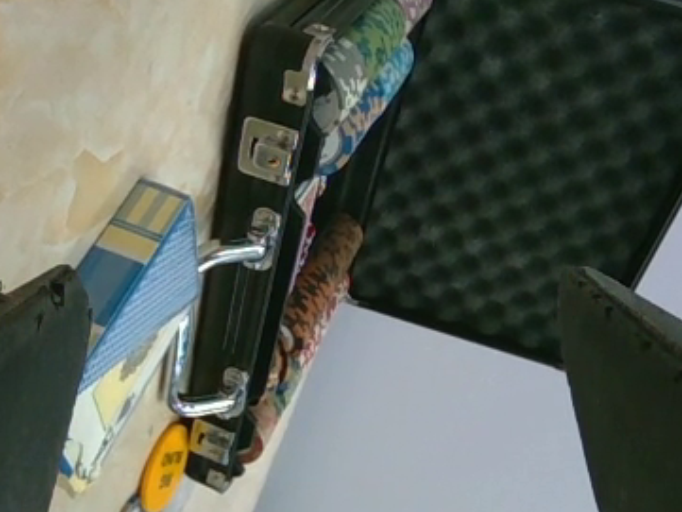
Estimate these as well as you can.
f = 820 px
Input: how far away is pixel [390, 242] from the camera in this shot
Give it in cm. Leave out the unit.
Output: 63.3
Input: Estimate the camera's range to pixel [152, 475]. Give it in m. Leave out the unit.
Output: 0.439
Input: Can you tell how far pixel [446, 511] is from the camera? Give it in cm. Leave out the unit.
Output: 103.6
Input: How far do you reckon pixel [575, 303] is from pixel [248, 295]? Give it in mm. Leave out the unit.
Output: 274
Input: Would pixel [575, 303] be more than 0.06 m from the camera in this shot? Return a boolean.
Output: true
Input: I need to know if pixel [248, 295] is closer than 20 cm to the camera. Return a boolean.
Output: false
